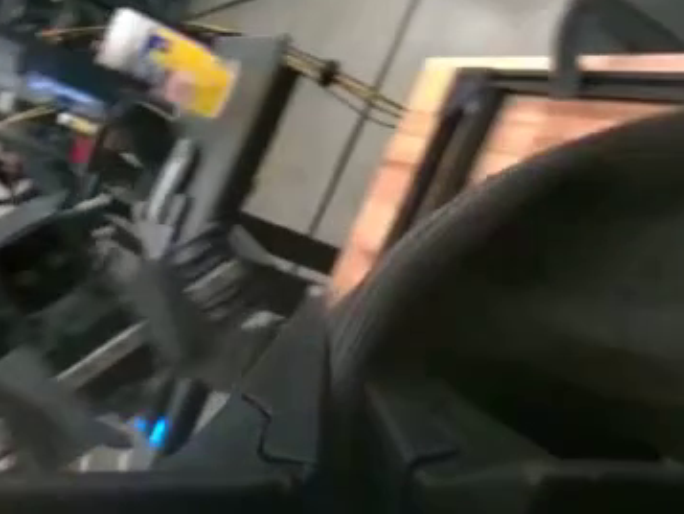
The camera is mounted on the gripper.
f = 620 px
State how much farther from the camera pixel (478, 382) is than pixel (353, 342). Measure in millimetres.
47 millimetres more distance.
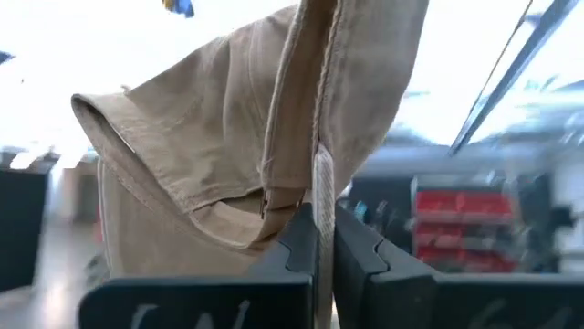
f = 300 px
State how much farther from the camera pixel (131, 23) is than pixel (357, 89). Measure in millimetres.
2576 millimetres more distance.
